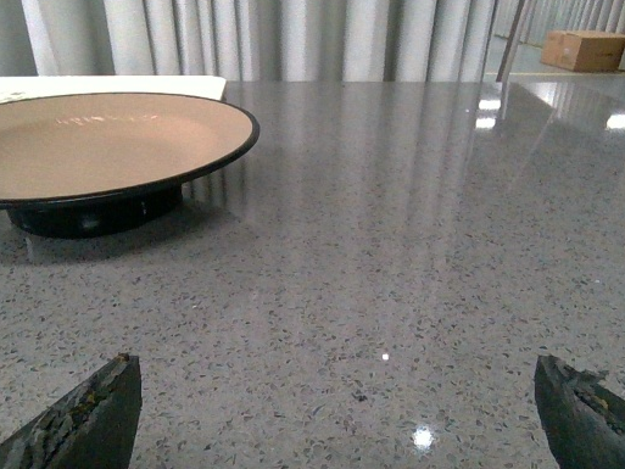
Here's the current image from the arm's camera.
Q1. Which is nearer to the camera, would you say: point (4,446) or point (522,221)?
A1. Point (4,446)

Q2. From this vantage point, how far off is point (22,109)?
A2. 14.4 inches

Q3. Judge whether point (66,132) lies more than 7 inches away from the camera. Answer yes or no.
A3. Yes

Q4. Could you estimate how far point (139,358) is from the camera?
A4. 7.6 inches

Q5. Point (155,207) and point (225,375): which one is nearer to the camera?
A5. Point (225,375)

